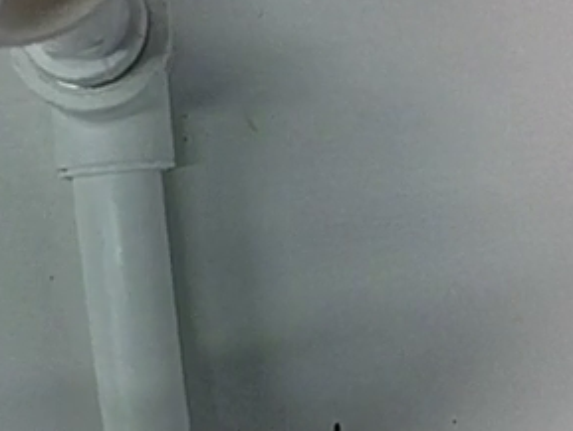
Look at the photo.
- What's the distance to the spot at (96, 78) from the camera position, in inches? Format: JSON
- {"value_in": 5.6}
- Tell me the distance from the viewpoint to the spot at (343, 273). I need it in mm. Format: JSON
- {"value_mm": 242}
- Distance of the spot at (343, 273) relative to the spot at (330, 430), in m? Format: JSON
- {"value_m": 0.057}
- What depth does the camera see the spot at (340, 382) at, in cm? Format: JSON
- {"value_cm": 24.1}
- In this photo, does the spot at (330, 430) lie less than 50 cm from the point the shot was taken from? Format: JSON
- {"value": true}
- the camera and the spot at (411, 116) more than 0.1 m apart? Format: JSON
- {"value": true}
